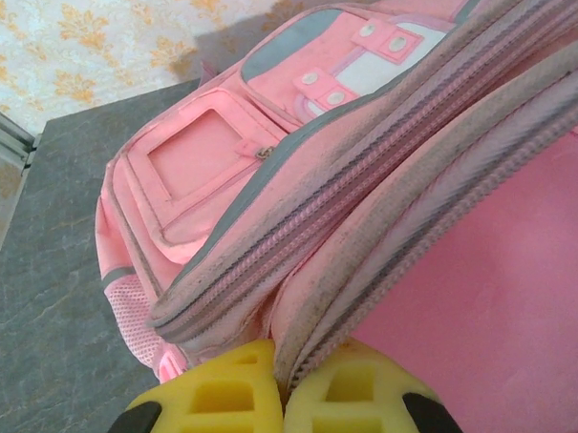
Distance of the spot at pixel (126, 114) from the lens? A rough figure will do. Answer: 47 cm
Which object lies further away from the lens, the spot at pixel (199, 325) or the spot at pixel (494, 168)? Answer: The spot at pixel (199, 325)
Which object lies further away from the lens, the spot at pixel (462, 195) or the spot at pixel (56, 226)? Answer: The spot at pixel (56, 226)
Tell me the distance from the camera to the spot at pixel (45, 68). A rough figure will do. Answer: 45 cm
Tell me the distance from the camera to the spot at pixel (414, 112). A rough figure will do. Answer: 8 cm
